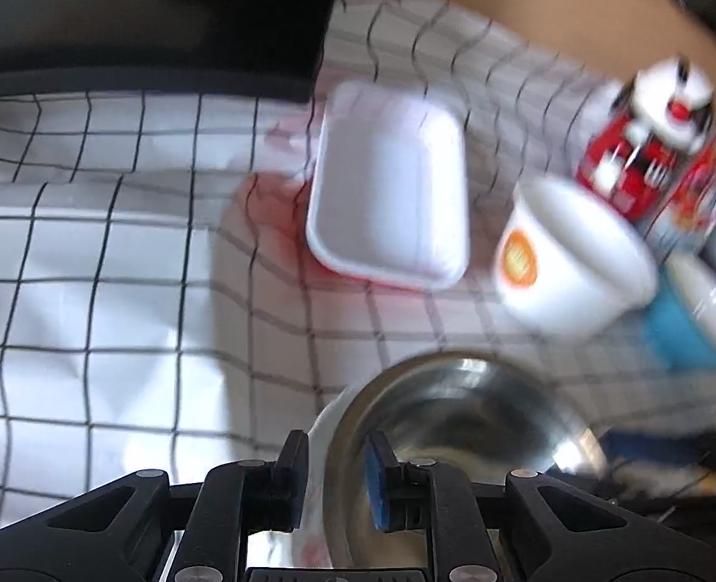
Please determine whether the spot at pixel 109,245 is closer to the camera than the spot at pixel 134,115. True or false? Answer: True.
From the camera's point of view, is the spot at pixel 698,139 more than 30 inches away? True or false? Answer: False.
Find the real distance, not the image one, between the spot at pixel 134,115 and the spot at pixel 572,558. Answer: 15.9 inches.
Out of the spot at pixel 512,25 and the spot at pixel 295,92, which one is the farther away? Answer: The spot at pixel 512,25.
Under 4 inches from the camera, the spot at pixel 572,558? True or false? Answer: True.
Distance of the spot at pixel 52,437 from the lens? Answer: 7.5 inches.
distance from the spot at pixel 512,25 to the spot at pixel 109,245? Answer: 16.1 inches.
